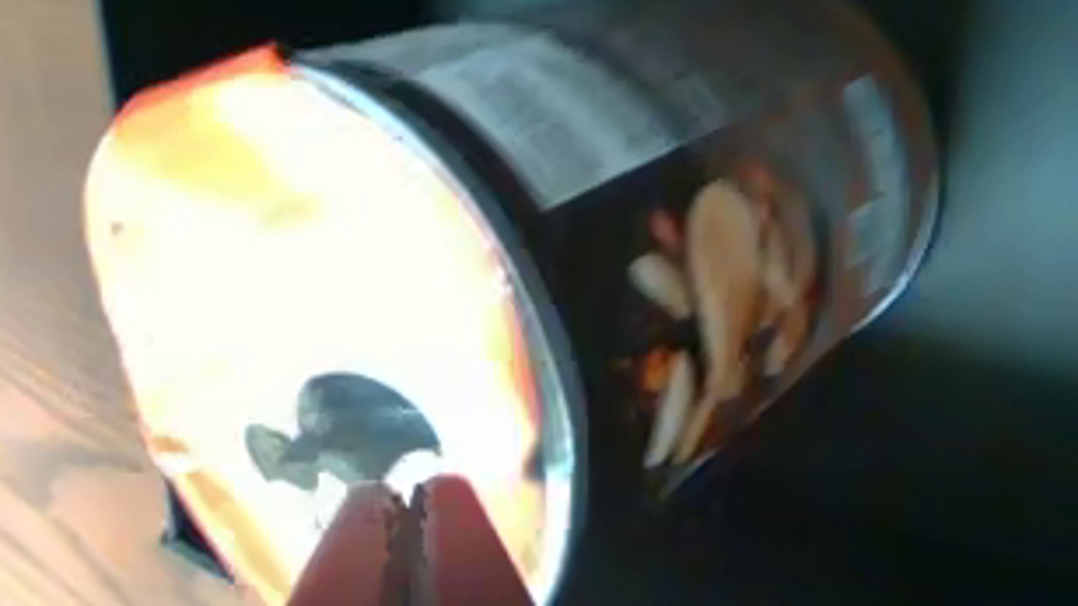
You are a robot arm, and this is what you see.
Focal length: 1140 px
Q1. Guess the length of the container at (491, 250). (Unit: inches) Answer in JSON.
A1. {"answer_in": 4.5}

